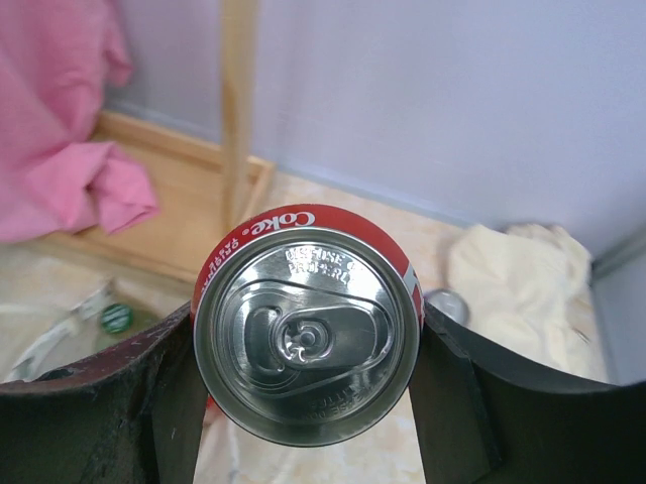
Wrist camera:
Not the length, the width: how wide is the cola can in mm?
around 54 mm
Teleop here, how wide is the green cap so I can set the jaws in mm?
around 25 mm
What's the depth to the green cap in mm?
around 323 mm
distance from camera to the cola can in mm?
around 91 mm
